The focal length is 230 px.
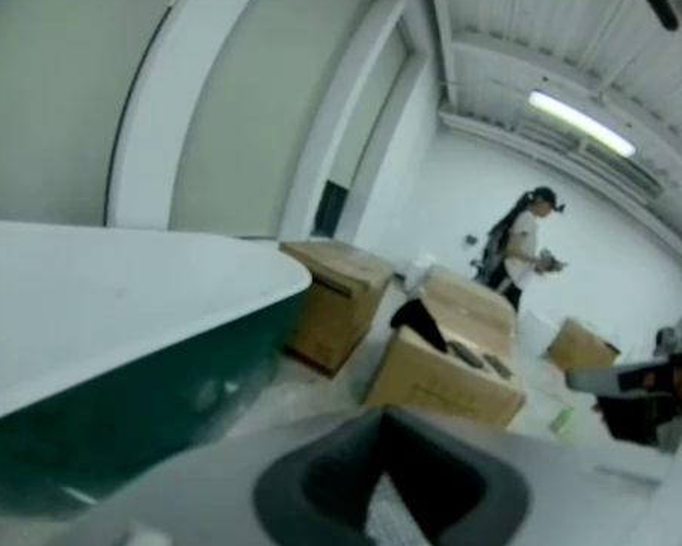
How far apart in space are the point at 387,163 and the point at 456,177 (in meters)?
1.448

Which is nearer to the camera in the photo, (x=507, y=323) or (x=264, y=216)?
(x=507, y=323)

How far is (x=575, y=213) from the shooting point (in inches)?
81.21

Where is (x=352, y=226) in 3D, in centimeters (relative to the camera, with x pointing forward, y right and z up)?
(216.1, 10.2, 44.0)

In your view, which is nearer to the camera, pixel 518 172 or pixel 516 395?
pixel 516 395

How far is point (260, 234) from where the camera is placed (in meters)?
1.420

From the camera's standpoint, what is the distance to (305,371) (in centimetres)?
105.5

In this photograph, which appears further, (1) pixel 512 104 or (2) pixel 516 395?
(1) pixel 512 104

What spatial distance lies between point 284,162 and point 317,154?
0.673ft

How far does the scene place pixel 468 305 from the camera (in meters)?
0.993

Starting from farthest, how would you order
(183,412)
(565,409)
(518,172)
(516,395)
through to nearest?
(518,172), (565,409), (516,395), (183,412)

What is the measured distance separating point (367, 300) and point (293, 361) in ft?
1.640

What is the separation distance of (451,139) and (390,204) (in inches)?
61.31

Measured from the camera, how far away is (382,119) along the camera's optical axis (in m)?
1.940

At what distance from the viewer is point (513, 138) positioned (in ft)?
7.073

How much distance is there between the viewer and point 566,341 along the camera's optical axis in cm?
198.1

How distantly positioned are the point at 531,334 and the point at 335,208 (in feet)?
8.941

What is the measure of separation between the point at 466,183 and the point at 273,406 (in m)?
3.332

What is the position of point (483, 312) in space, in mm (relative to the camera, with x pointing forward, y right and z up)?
(963, 695, -190)

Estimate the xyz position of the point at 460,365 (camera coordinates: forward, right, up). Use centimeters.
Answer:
(65.3, 39.7, -31.2)

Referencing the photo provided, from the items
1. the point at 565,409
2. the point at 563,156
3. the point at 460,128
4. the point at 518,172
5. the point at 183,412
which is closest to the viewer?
the point at 183,412

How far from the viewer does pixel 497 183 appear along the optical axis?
257.7 cm

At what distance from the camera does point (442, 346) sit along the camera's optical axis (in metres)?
0.723
